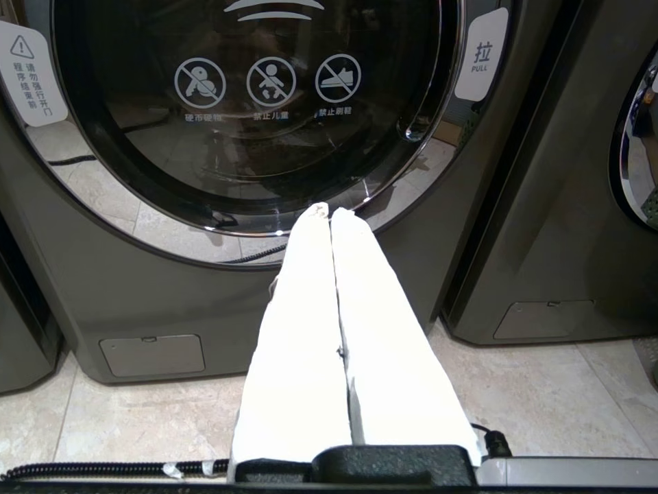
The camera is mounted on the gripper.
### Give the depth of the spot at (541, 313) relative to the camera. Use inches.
33.9 inches

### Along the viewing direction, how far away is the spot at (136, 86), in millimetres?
446 millimetres

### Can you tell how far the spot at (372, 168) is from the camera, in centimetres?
58.3 centimetres

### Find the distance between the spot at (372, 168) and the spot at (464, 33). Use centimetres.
17.9 centimetres

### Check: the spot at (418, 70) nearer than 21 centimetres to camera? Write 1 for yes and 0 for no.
0

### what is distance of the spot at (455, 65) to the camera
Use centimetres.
51.2 centimetres

